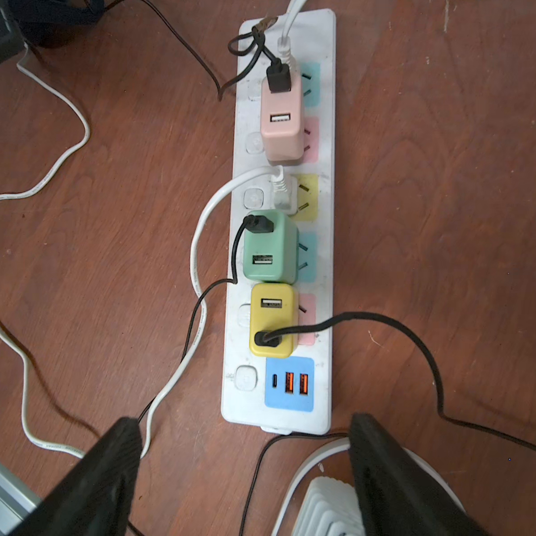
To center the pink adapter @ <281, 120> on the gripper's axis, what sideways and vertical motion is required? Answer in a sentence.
Centering the claw on the pink adapter @ <281, 120> means moving it 1.7 cm to the right and 8.0 cm up.
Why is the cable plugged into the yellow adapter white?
It isn't white; it's black.
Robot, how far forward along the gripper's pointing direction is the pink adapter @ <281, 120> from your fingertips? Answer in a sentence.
The remaining forward travel before the fingers are even with the pink adapter @ <281, 120> is 14.1 cm.
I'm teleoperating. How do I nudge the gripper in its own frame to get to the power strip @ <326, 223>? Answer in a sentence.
Relative to the gripper's fingertips, the power strip @ <326, 223> is positioned 5.2 cm to the right, 1.7 cm up and 14.5 cm forward.
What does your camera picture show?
It shows a white power strip with colorful adapters and several cables plugged in, resting on a brown wooden surface.
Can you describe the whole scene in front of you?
A long white power strip lies on a reddish-brown wooden surface, with pink, green and yellow adapters and white plugs in it. Black and white cables run from it in several directions. My two dark gripper fingers reach in from the bottom of the view, with a white ridged object between them.
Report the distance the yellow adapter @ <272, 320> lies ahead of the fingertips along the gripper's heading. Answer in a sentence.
For the fingertips to be even with the yellow adapter @ <272, 320>, the arm must advance 8.9 cm.
